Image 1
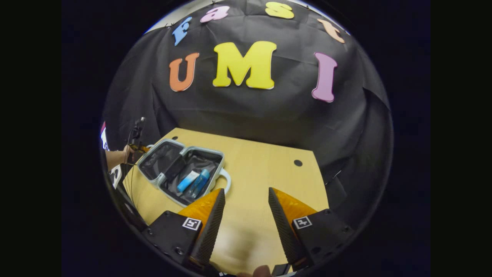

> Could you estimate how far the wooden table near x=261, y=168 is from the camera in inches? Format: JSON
{"result_in": 23}
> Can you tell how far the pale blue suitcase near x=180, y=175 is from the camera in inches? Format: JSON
{"result_in": 20}
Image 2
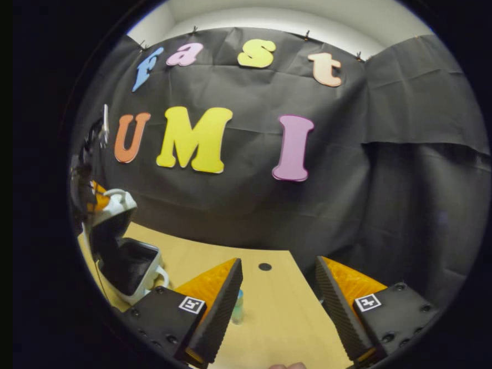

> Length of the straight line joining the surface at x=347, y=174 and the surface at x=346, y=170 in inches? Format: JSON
{"result_in": 1}
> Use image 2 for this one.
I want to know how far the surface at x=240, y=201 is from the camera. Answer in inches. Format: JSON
{"result_in": 31}
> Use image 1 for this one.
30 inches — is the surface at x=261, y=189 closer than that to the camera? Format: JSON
{"result": true}
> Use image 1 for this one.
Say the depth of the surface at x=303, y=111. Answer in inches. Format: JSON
{"result_in": 25}
